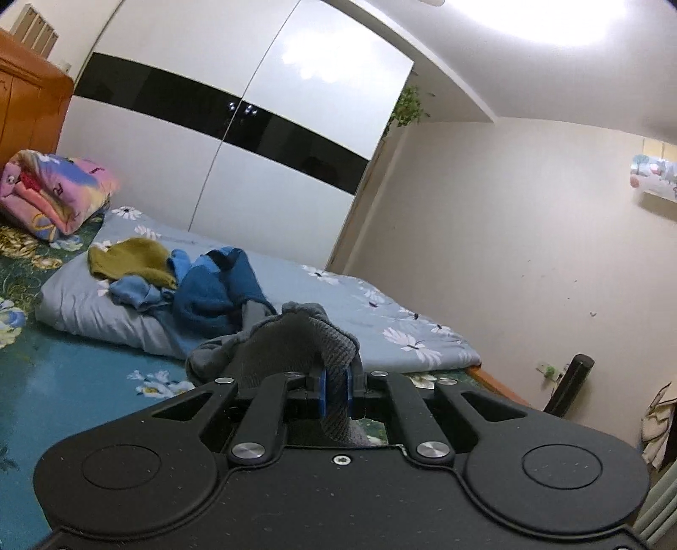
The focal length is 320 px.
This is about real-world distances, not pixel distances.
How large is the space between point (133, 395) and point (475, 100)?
3.230 m

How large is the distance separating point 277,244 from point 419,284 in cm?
151.0

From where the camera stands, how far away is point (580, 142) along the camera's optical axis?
1.885 meters

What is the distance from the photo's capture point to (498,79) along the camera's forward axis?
2.041m

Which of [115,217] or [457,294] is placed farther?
[457,294]

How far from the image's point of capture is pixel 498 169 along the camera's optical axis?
2523mm

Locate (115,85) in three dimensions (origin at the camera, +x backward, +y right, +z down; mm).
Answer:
(-1204, -1323, -1141)

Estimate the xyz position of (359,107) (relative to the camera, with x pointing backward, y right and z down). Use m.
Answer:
(-1.978, 0.115, -1.221)

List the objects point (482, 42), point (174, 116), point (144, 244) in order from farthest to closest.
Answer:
point (482, 42)
point (174, 116)
point (144, 244)

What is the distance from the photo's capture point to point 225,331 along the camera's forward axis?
672 mm

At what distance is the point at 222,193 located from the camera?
1.811 metres

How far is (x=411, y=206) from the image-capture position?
3375mm

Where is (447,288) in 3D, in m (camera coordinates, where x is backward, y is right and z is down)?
(-2.738, 0.928, 0.057)

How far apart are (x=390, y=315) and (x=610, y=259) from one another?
1.677 meters

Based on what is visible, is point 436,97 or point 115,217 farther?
point 436,97

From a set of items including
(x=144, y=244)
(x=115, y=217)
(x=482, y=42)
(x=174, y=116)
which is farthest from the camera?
(x=482, y=42)

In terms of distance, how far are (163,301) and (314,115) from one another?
1.707 m

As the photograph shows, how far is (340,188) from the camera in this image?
2.174 m

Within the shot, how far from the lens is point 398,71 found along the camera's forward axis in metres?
1.971

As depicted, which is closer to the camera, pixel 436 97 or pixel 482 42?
pixel 482 42

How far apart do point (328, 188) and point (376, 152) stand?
1945 mm

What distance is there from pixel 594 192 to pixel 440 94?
1721 mm

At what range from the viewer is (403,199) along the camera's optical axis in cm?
348.9
